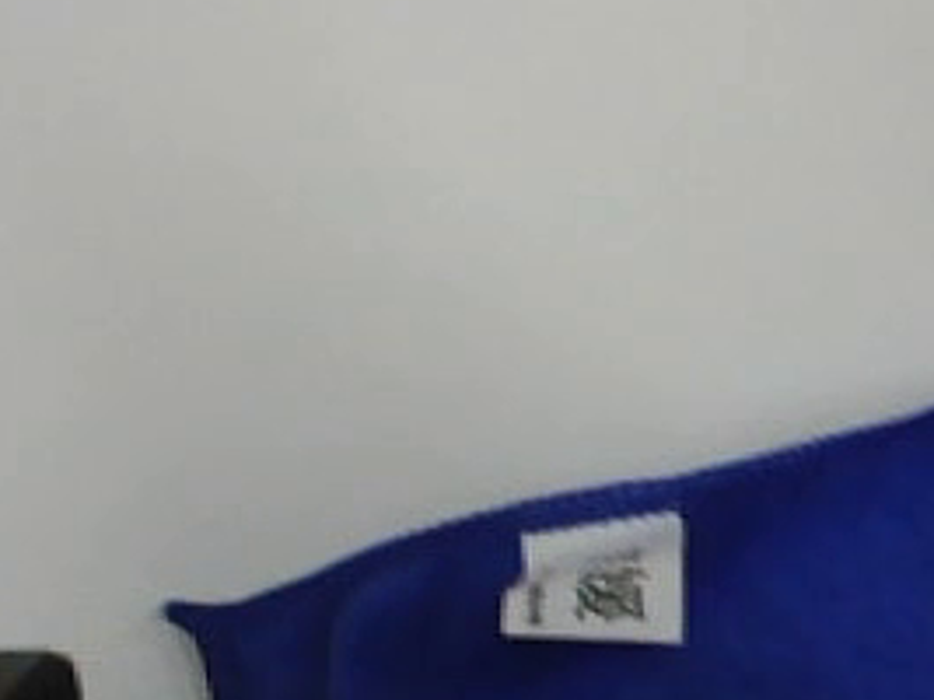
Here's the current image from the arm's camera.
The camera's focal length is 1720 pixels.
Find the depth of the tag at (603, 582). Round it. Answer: 28 centimetres or so.
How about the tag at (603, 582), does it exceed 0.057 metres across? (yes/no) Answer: no
